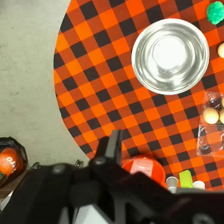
In camera coordinates, the checked worktop at column 103, row 93 has a depth of 0.741 metres.
The depth of the silver bowl at column 170, row 60 is 0.651 metres.
distance from the checked worktop at column 103, row 93 to the silver bowl at column 170, row 60 is roughly 0.241 metres
From the image, the width of the silver bowl at column 170, row 60 is estimated at 0.203 metres.
